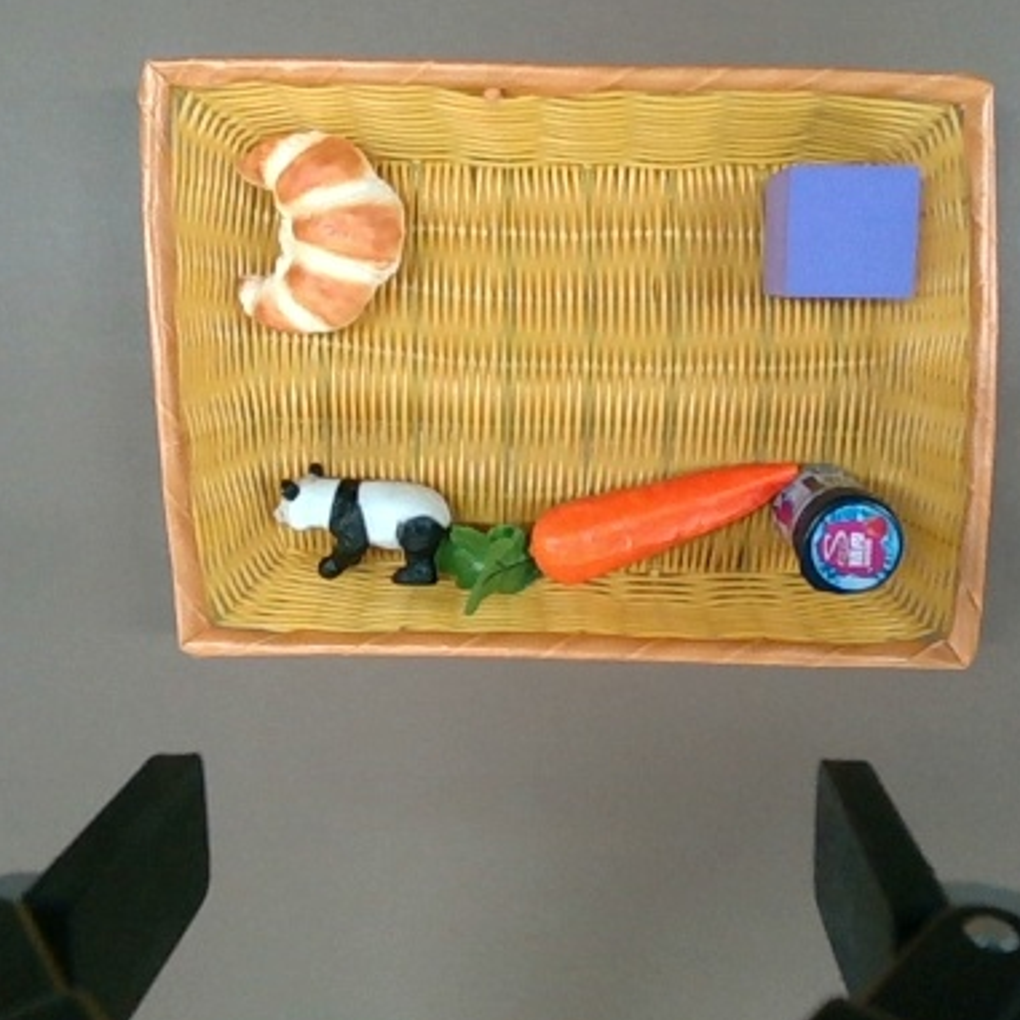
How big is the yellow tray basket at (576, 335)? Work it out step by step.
Actual size: about 39.6 cm
Edges: (154, 355), (994, 370)
Size in the image = sqrt((994 - 154)^2 + (370 - 355)^2) = 840 px
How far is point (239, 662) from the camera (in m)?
0.572
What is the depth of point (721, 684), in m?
0.576
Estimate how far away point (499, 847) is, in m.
0.587
